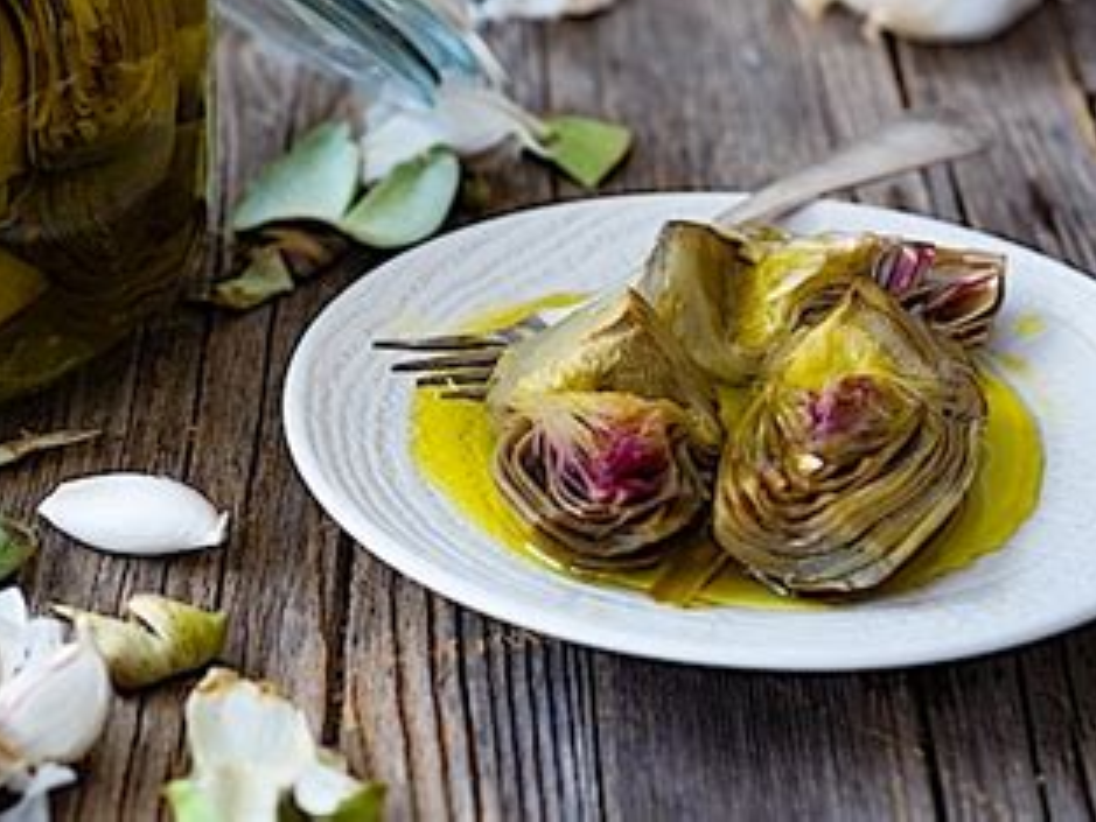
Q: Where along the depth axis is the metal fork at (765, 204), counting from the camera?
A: 30.0 inches
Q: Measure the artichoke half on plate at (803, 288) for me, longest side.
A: 2.3 inches
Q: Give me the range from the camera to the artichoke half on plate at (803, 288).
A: 27.8 inches
